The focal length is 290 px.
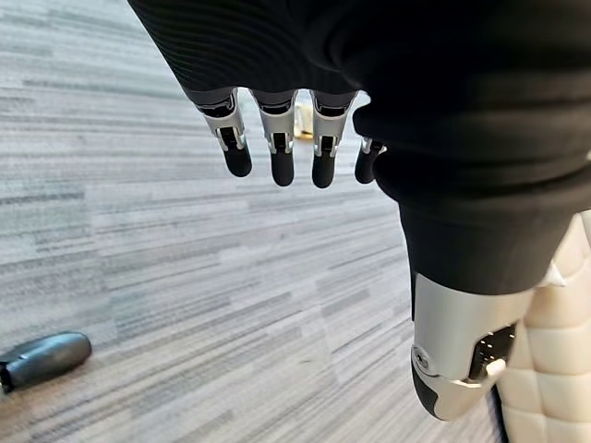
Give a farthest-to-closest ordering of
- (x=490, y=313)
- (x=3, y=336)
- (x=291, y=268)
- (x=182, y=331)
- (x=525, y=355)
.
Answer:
1. (x=525, y=355)
2. (x=291, y=268)
3. (x=182, y=331)
4. (x=3, y=336)
5. (x=490, y=313)

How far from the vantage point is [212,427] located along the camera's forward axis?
0.60 metres

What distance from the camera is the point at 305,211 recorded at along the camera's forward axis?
819 millimetres

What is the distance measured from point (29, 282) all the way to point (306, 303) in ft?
1.85

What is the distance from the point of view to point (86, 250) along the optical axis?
51.3 cm

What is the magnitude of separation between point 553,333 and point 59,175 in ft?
5.05

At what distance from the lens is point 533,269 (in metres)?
0.06

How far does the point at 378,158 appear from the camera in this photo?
6.6cm

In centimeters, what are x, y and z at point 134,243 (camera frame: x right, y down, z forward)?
(-32.2, 1.0, 55.8)

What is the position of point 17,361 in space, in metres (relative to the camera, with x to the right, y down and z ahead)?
(-0.419, 0.183, 0.421)

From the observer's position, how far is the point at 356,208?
946mm

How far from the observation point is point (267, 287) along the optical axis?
718 millimetres

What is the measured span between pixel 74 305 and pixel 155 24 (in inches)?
22.68

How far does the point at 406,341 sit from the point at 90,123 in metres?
1.08

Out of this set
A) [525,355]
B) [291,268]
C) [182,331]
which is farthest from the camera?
[525,355]

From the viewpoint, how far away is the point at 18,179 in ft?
1.56

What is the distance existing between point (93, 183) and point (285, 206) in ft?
1.38

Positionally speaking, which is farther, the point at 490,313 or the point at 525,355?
the point at 525,355

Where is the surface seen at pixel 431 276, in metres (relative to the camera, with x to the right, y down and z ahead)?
(0.030, 0.009, 0.065)

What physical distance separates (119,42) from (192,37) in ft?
2.33

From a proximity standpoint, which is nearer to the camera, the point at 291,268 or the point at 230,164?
the point at 230,164

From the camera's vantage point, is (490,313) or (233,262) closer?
(490,313)

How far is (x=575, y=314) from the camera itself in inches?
40.78
